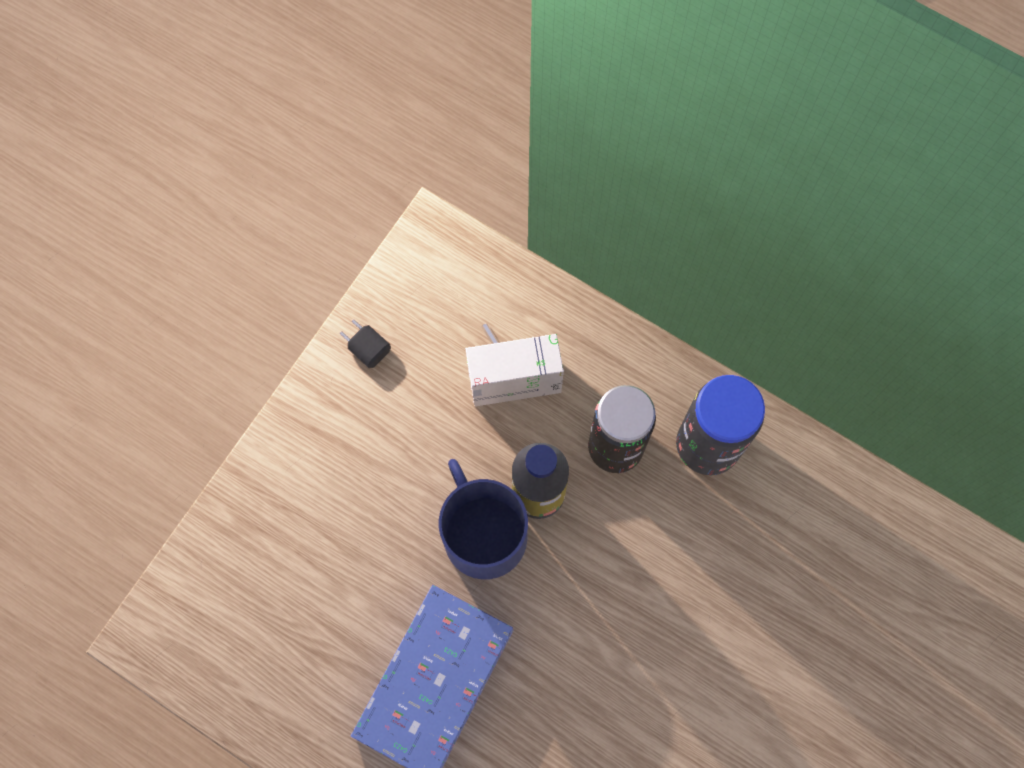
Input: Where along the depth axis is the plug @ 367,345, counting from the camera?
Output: approx. 1.36 metres
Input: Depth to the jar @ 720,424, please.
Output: approx. 1.20 metres
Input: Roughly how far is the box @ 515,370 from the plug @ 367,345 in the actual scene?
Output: approx. 0.18 metres
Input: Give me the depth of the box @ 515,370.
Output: approx. 1.29 metres
